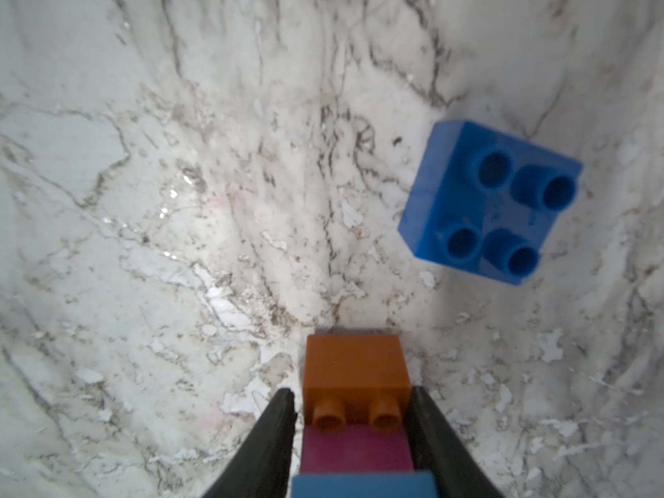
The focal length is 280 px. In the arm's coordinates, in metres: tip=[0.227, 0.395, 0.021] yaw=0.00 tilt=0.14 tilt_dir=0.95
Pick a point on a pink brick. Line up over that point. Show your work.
Pink brick: pixel (359, 450)
Spot straight below the gripper: (345, 407)
Error right in the image ≈ 0.003 m
Error up in the image ≈ 0.004 m
Image right, in the arm's axes = (cos(yaw), sin(yaw)) = (cos(0.00), sin(0.00)) = (1.000, 0.000)
Image up, in the arm's axes = (-sin(yaw), cos(yaw)) = (0.000, 1.000)
Move = error right × image right + error up × image up = 0.003 × (1.000, 0.000) + 0.004 × (0.000, 1.000) = (0.003, 0.004) m
Goal = tip + move = (0.227, 0.395) + (0.003, 0.004) = (0.230, 0.399) m
Length of the move = √(0.003² + 0.004²) = 0.005 m
Lined up before moving (within 0.02 m)? 0.005 < 0.02, so yes
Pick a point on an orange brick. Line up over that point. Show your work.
Orange brick: pixel (356, 381)
Spot straight below the gripper: (345, 407)
Error right in the image ≈ 0.003 m
Error up in the image ≈ 0.018 m
Image right, in the arm's axes = (cos(yaw), sin(yaw)) = (cos(0.00), sin(0.00)) = (1.000, 0.000)
Image up, in the arm's axes = (-sin(yaw), cos(yaw)) = (0.000, 1.000)
Move = error right × image right + error up × image up = 0.003 × (1.000, 0.000) + 0.018 × (0.000, 1.000) = (0.003, 0.018) m
Goal = tip + move = (0.227, 0.395) + (0.003, 0.018) = (0.230, 0.413) m
Length of the move = √(0.003² + 0.018²) = 0.018 m
Lined up before moving (within 0.02 m)? 0.018 < 0.02, so yes
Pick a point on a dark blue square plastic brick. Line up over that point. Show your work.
Dark blue square plastic brick: pixel (495, 187)
Spot straight below the gripper: (345, 407)
Error right in the image ≈ 0.031 m
Error up in the image ≈ 0.071 m
Image right, in the arm's axes = (cos(yaw), sin(yaw)) = (cos(0.00), sin(0.00)) = (1.000, 0.000)
Image up, in the arm's axes = (-sin(yaw), cos(yaw)) = (0.000, 1.000)
Move = error right × image right + error up × image up = 0.031 × (1.000, 0.000) + 0.071 × (0.000, 1.000) = (0.031, 0.071) m
Goal = tip + move = (0.227, 0.395) + (0.031, 0.071) = (0.258, 0.466) m
Length of the move = √(0.031² + 0.071²) = 0.077 m
Lined up before moving (within 0.02 m)? 0.077 ≥ 0.02, so no
